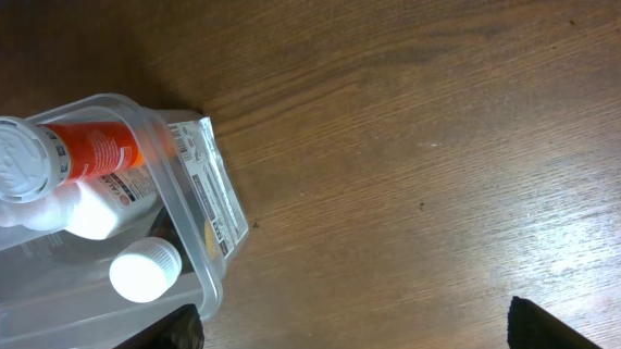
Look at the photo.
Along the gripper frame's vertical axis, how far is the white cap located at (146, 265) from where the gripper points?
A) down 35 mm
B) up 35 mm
A
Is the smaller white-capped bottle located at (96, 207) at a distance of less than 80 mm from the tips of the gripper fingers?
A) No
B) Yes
A
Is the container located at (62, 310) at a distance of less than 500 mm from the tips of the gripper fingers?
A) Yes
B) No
A
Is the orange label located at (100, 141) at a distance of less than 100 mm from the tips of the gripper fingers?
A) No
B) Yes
A
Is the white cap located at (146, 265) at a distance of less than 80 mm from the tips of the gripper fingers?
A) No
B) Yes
A
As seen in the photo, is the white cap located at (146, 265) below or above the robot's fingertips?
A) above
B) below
A
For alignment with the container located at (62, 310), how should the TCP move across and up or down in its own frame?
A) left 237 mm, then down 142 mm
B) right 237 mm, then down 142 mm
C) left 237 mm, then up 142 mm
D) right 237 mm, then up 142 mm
A
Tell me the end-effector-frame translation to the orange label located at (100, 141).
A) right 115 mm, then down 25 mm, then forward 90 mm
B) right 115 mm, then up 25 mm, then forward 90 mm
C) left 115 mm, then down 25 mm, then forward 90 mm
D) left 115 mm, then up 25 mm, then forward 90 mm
D
